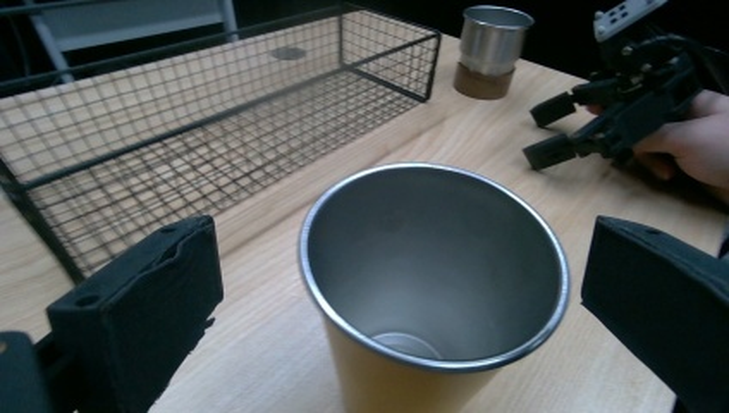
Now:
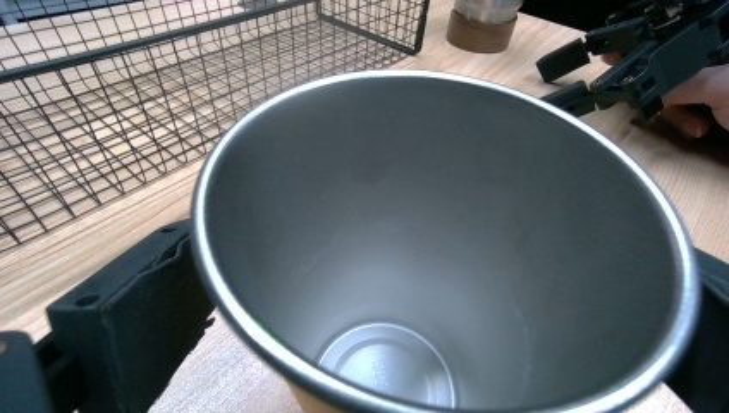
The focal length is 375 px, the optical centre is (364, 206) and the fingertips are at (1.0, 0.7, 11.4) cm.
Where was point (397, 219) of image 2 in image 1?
[409, 255]
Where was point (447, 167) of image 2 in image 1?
[444, 221]
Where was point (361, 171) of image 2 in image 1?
[386, 223]
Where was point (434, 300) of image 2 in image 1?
[435, 313]
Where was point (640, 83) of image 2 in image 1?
[609, 139]
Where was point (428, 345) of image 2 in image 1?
[432, 348]
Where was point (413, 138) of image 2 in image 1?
[420, 202]
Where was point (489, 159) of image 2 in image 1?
[471, 217]
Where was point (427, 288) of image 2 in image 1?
[430, 304]
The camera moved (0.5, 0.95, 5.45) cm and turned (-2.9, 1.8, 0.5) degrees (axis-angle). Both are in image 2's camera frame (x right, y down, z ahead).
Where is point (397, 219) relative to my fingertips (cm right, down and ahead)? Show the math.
Same point in image 1: (409, 255)
Lens distortion: small, but there's too little parallax to triangulate reliably
Depth ≈ 12.3 cm
Right of the camera = (x - centre x) · depth / focal length = (397 - 364) · 12.3 / 375 = 1.1 cm
Down from the camera = (y - centre y) · depth / focal length = (219 - 206) · 12.3 / 375 = 0.4 cm
Offset = (right, down, depth) - fingertips = (1.1, 0.4, 12.3) - (1.0, 0.7, 11.4) = (0.1, -0.3, 0.9) cm
Between the fingers? maybe
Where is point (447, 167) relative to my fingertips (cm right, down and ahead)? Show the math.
Same point in image 1: (444, 221)
Lens distortion: small
With the camera's turn undone = (444, 221) rotated by (2.9, -1.8, -0.5) degrees = (432, 201)
Disparity in y = 201 - 167 = 34 px
Pixels from centre = 201 - 206 = -5 px
Depth = (focal length · move down - pixels from centre · move ahead) / disparity = (375 · 0.95 - (-5) · 5.45) / 34 = (356.25 - (-27.25)) / 34 = 383.5 / 34 = 11.3 cm
Right of the camera = (x - centre x) · depth / focal length = (447 - 364) · 11.3 / 375 = 2.5 cm
Down from the camera = (y - centre y) · depth / focal length = (167 - 206) · 11.3 / 375 = -1.2 cm
Offset = (right, down, depth) - fingertips = (2.5, -1.2, 11.3) - (1.0, 0.7, 11.4) = (1.5, -1.9, -0.1) cm
Between the fingers? no
